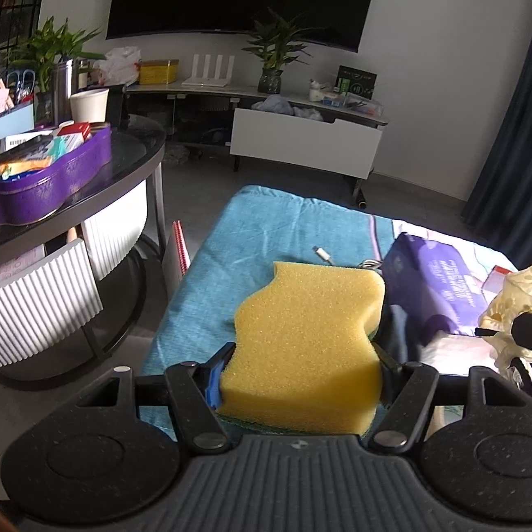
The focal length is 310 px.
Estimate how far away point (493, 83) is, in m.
1.207
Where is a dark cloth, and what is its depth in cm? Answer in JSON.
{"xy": [399, 332], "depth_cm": 25.2}
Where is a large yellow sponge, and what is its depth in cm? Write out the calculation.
Position in the image: (309, 332)
Opposite edges: (236, 343), (377, 354)
Size in the image = √((377 − 236)² + (354 − 343)²) = 141 px
Actual size ≈ 6.0 cm
Depth = focal length × actual size / size in the image = 310 × 6.0 / 141 = 13.2 cm
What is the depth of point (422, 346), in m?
0.253
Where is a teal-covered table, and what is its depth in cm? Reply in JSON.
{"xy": [237, 254], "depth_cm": 38.2}
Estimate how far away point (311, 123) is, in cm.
108.8
